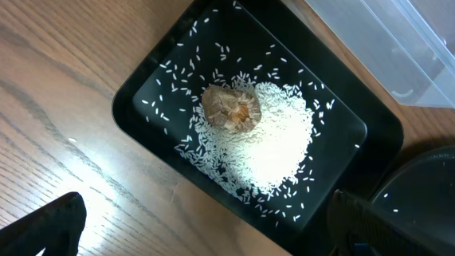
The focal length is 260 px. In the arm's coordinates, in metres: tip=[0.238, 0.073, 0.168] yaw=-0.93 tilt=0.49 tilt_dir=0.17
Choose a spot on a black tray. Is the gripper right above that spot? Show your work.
Black tray: pixel (249, 27)
Where the gripper would land: (165, 141)
Gap right in the image ~ 0.089 m
Gap up in the image ~ 0.123 m
Image right, in the arm's axes = (cos(yaw), sin(yaw)) = (cos(-0.93), sin(-0.93)) = (0.598, -0.802)
Image up, in the arm's axes = (-sin(yaw), cos(yaw)) = (0.802, 0.598)
Move = gap right * image right + gap up * image up = 0.089 * (0.598, -0.802) + 0.123 * (0.802, 0.598) = (0.152, 0.002) m
New position = tip + move = (0.238, 0.073) + (0.152, 0.002) = (0.390, 0.075) m
Length of the move = sqrt(0.152**2 + 0.002**2) = 0.152 m
Lined up (within 0.02 m)? 0.152 >= 0.02, so no
